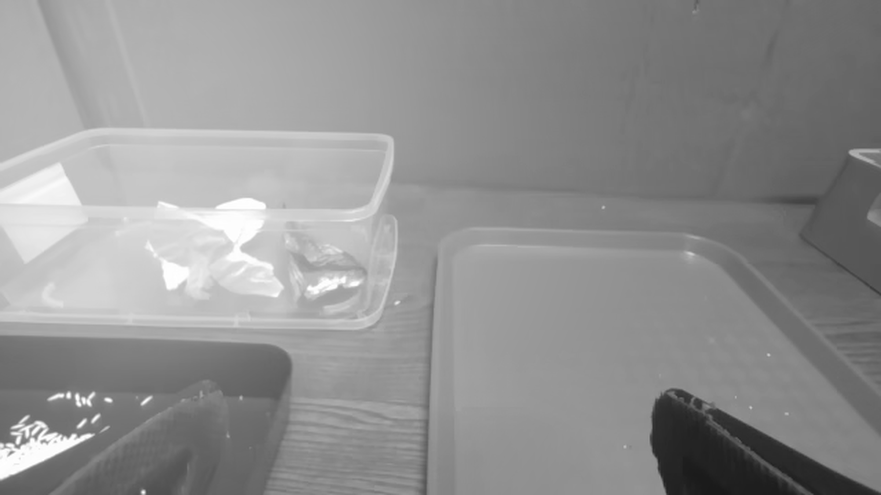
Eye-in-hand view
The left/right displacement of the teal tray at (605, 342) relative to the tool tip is 129 mm right.
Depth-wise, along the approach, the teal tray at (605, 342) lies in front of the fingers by 215 mm.
